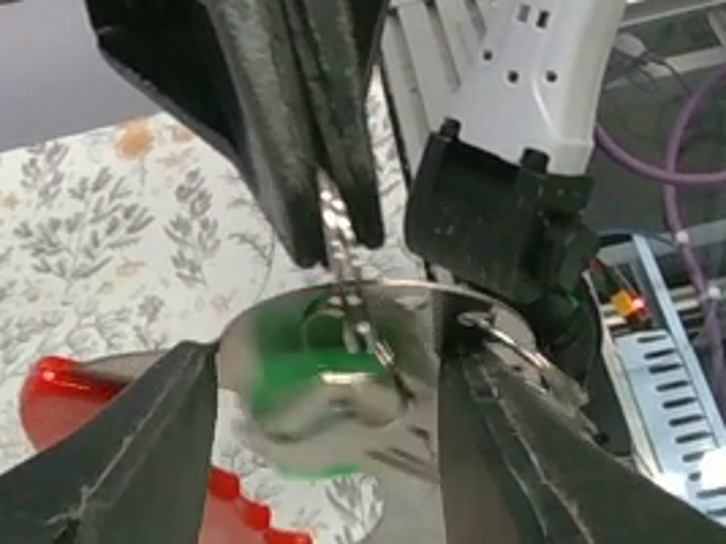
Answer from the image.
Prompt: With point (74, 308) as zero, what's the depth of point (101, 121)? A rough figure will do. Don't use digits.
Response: seventeen centimetres

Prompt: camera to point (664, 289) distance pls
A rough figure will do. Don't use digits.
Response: sixty-three centimetres

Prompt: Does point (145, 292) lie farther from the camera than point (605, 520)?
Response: yes

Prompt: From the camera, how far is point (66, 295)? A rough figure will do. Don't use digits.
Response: seventy-one centimetres

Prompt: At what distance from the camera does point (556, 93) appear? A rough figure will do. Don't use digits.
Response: forty-nine centimetres

